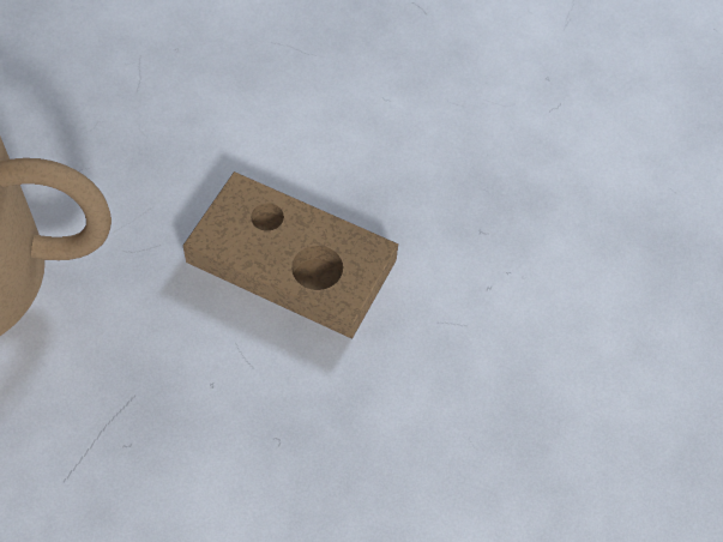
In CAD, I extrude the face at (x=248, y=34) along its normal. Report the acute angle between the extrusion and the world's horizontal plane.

Approx. 90°

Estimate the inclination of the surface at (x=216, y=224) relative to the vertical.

Approx. 90°

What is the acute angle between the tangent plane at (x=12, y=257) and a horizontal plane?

Approx. 89°

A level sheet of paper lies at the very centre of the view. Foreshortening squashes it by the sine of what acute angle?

Approx. 60°

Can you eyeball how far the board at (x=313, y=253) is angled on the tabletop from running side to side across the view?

Approx. 26°

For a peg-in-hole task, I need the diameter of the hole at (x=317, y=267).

Approx. 1 inch

